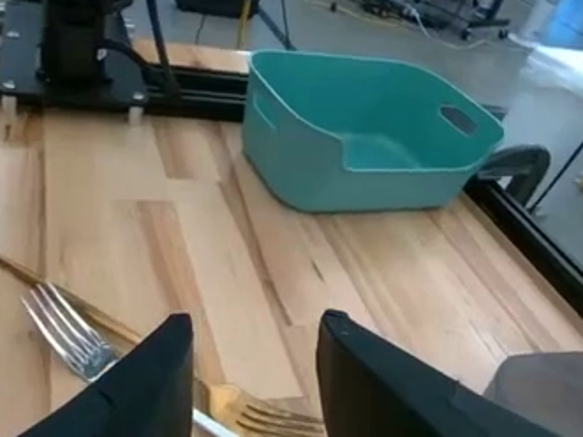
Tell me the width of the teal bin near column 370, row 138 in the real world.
0.209 metres
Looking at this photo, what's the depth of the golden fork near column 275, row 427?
0.295 metres
